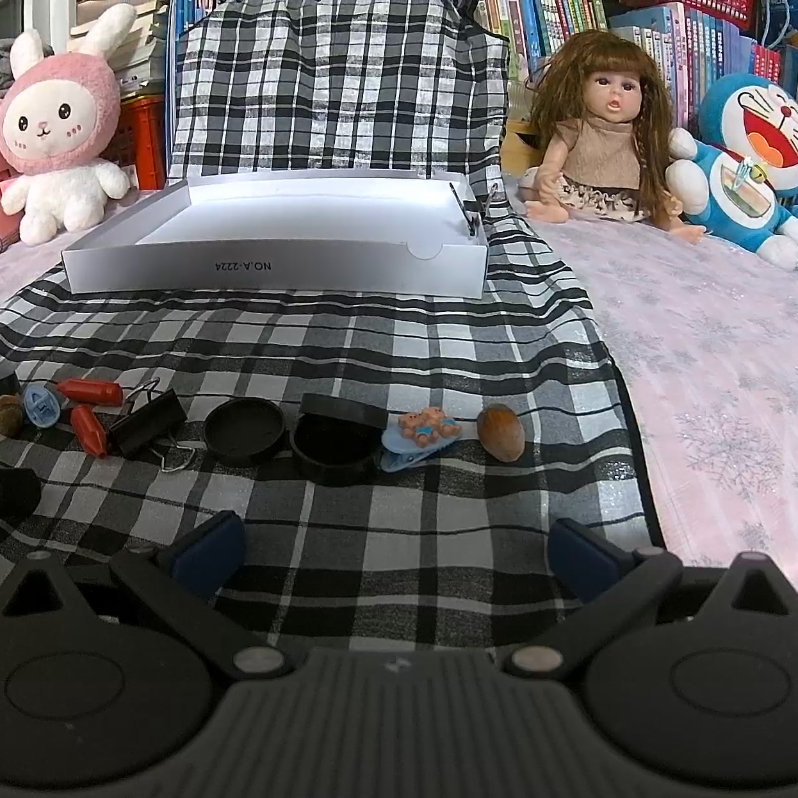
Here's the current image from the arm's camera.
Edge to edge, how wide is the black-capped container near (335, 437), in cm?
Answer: Approximately 3.3 centimeters.
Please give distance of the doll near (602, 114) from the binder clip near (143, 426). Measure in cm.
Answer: Approximately 50.7 centimeters.
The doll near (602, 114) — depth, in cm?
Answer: Approximately 40.4 centimeters.
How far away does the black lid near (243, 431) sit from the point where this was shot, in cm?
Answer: Approximately 18.7 centimeters.
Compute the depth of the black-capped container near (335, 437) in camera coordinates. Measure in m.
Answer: Approximately 0.176 meters.
